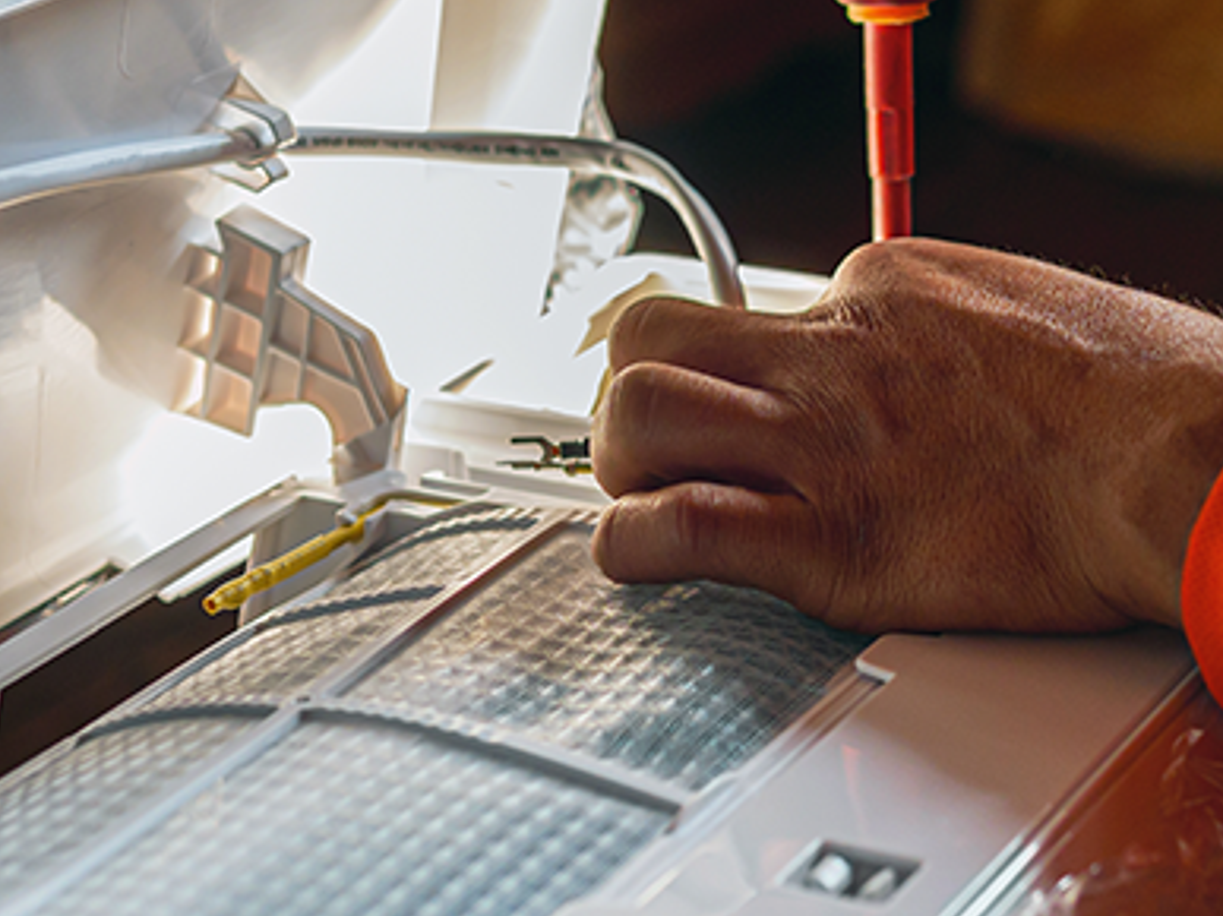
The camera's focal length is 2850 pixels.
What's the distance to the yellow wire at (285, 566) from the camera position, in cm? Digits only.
57
